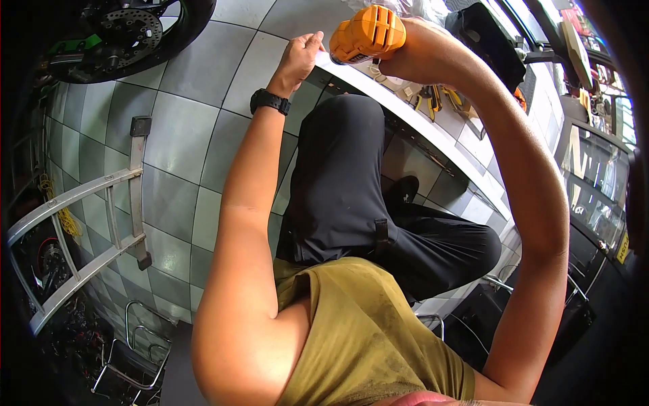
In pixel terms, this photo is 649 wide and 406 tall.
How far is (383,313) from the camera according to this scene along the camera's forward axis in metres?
0.23

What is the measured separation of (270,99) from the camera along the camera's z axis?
305mm

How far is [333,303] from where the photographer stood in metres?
0.20

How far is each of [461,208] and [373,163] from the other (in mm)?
865

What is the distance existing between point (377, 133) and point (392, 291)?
0.925 ft

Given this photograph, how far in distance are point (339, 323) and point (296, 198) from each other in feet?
0.81

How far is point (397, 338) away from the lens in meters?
0.19

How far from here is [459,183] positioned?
2.809ft

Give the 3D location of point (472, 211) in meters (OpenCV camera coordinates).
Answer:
(0.824, 0.060, 0.955)

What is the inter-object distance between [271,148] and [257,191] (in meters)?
0.08

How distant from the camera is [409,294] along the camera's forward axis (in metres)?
0.45

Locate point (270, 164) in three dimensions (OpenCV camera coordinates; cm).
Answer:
(-9.3, -6.1, 33.7)

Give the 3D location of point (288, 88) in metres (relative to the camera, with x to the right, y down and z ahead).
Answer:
(-0.063, -0.191, 0.310)

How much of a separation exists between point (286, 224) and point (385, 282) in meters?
0.22

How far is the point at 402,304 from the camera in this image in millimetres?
306

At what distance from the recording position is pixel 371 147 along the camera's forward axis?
0.35 metres

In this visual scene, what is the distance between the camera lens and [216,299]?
16.9 centimetres
